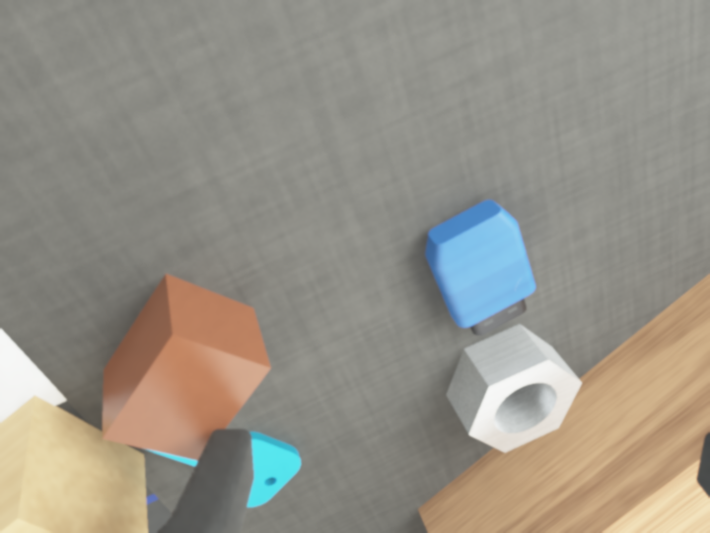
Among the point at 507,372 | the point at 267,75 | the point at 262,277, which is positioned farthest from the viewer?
the point at 507,372

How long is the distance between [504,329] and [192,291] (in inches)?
3.72

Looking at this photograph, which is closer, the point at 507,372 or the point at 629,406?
the point at 507,372

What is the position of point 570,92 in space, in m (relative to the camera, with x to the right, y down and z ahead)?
(0.052, -0.042, 0.158)

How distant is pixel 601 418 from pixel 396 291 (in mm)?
86

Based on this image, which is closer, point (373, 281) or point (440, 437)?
point (373, 281)

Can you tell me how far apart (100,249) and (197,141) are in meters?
0.03

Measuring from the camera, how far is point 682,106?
0.17 metres

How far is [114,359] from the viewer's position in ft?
0.52

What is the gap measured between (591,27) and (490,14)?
0.087 feet

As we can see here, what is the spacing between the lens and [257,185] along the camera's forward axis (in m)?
0.15

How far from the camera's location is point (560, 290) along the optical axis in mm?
195

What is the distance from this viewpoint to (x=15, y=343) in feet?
0.49

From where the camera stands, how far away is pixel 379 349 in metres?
0.19

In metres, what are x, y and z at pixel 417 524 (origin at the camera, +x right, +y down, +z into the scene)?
(0.023, 0.095, 0.240)

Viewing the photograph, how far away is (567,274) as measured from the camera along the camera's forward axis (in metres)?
0.19

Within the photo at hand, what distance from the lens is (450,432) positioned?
0.710ft
